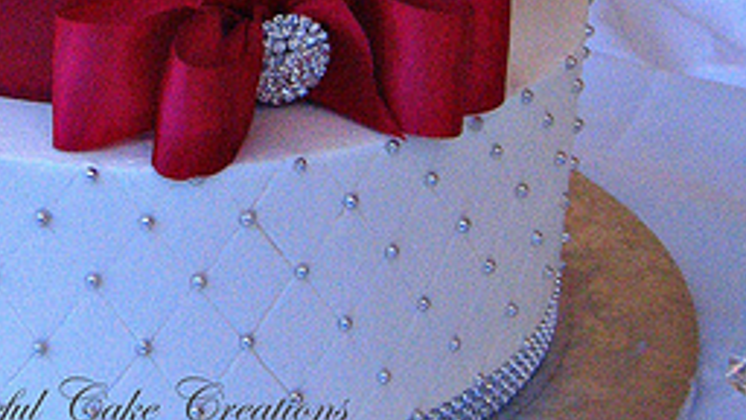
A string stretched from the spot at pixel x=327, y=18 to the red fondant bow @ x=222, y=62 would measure 4.4 cm.
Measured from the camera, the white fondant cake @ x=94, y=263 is 73.6 cm away.
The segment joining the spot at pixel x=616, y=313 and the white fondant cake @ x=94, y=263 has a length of 22.6 cm.
